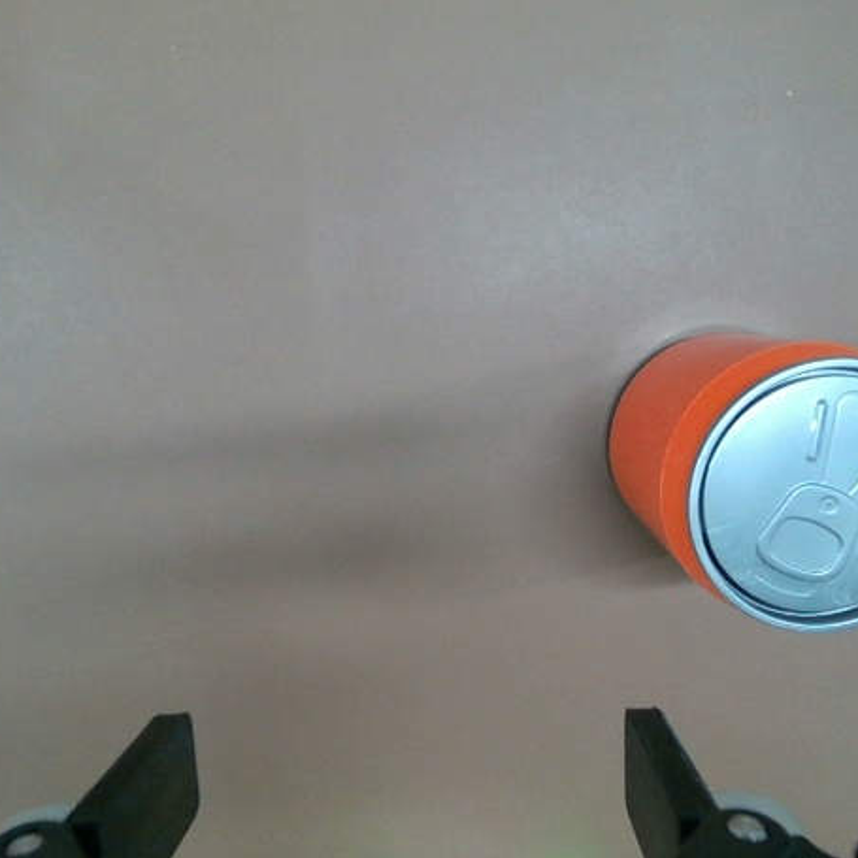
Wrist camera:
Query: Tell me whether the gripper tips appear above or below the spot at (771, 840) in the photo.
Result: above
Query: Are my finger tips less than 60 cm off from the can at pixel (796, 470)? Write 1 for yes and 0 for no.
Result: 1
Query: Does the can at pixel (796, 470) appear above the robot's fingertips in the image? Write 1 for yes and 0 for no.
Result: 1
